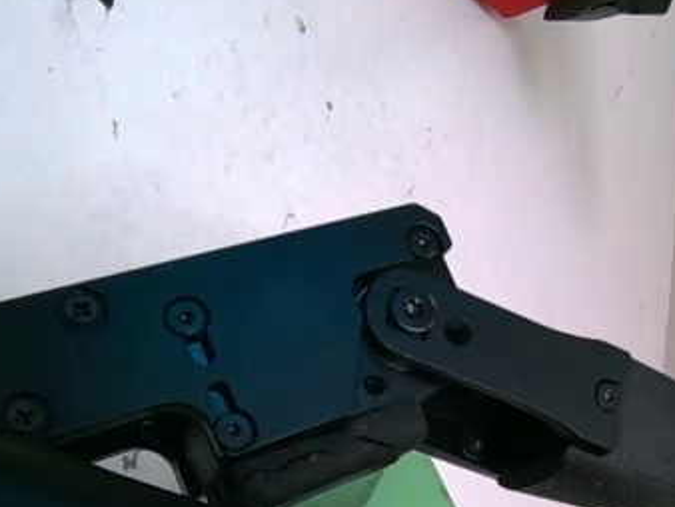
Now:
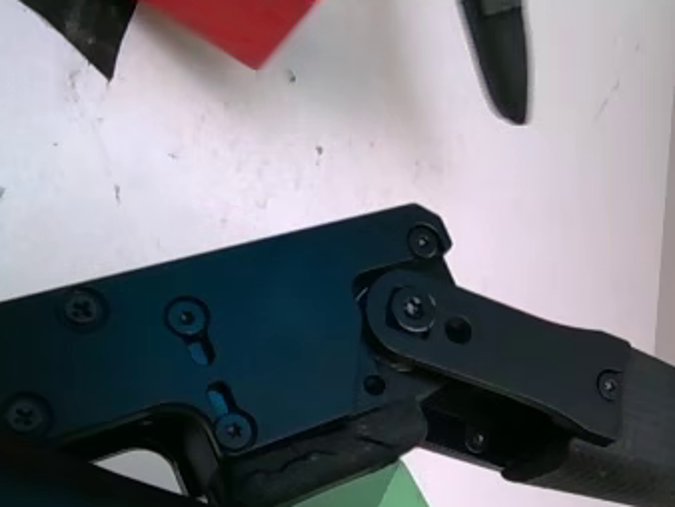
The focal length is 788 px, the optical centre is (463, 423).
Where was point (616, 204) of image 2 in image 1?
[628, 193]
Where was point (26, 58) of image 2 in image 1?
out of view
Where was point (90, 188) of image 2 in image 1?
[87, 120]
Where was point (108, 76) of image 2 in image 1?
[108, 4]
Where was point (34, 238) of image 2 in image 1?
[25, 167]
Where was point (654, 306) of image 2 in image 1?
[664, 300]
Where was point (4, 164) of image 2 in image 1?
out of view
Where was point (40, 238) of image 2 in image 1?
[31, 167]
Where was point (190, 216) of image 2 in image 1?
[193, 161]
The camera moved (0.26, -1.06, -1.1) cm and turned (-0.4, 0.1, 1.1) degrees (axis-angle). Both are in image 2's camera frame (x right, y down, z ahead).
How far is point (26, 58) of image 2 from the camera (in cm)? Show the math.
In image 1: out of view, so can't triangulate
Depth ≈ 16.0 cm
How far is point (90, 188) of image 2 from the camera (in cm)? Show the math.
In image 1: (87, 120)
Lens distortion: small
Corrected for the turn = (87, 120) rotated by (0.4, -0.1, -1.1) degrees = (78, 121)
Parallax in y = 121 − 188 = -67 px
Pixels from centre = 121 − 423 = -302 px
Depth = (focal length × move down − pixels from centre × move ahead) / parallax = (788 × (-1.06) − (-302) × (-1.1)) / (-67) = (-835.28 − 332.2) / (-67) = -1167.48 / (-67) = 17.4 cm
